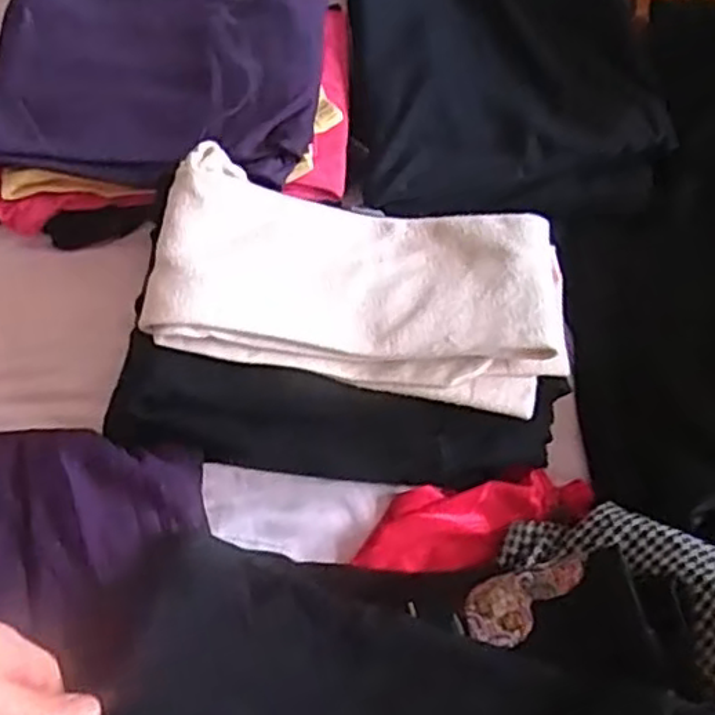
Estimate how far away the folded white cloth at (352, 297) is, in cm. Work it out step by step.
Opposite edges: (156, 238), (564, 329)
True span ≈ 25.3 cm
Span in the image = √((564 - 156)² + (329 - 238)²) = 418 px
Focal length ≈ 810 px
Distance from the camera = focal length · true span / span in the image = 810 · 25.3 / 418 = 49.0 cm
